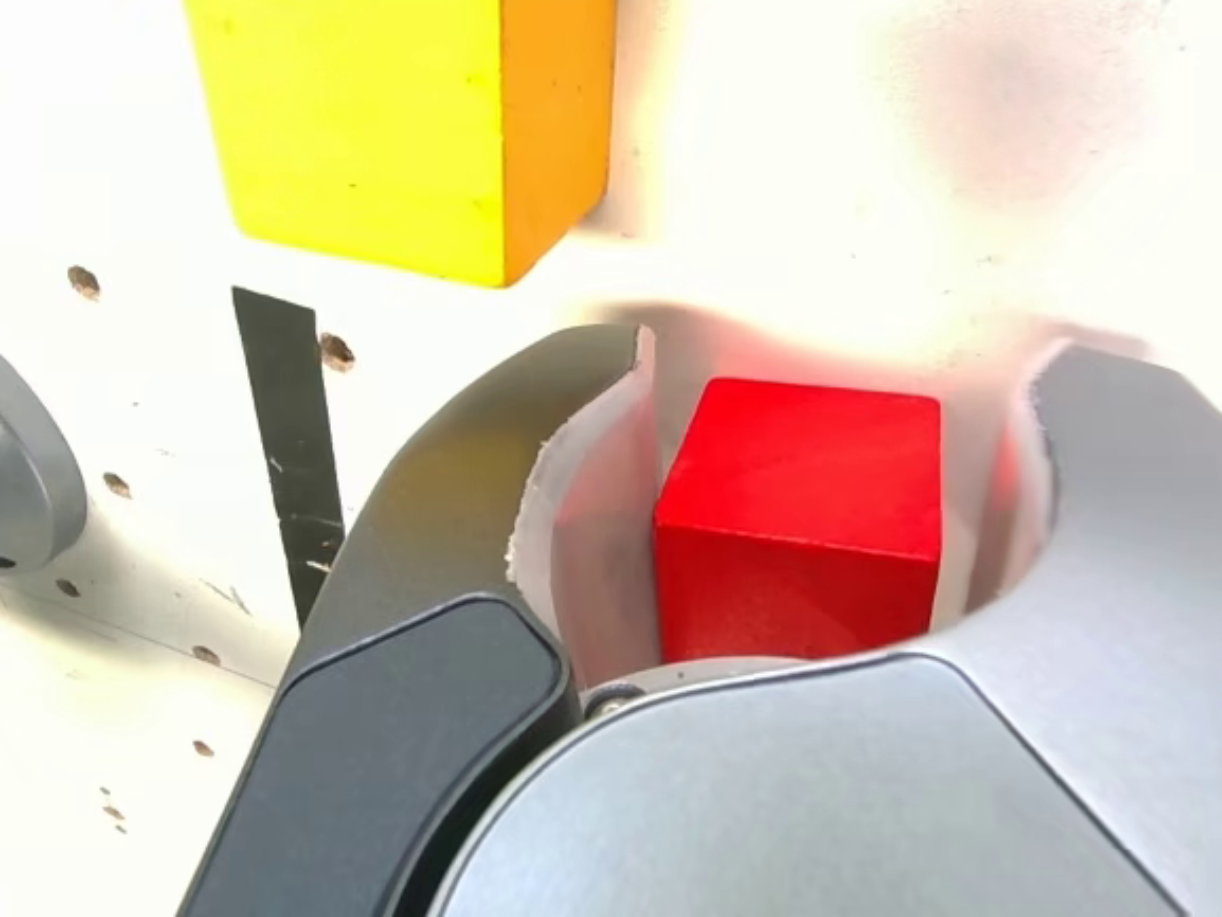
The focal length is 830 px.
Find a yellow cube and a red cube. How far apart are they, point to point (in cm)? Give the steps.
Yellow cube: at (405, 58), depth ≈ 9.1 cm
Red cube: at (801, 530), depth ≈ 11.5 cm
Difference across the image ≈ 7.3 cm
Depth difference = 11.5 - 9.1 = 2.4 cm
Straight-line distance = √(difference across the image² + depth difference²) = √(7.3² + 2.4²) = 7.7 cm
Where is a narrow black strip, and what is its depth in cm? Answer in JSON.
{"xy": [278, 333], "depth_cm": 17.6}
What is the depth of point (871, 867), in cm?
4.9
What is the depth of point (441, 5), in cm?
8.6
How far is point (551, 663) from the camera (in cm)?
6.8
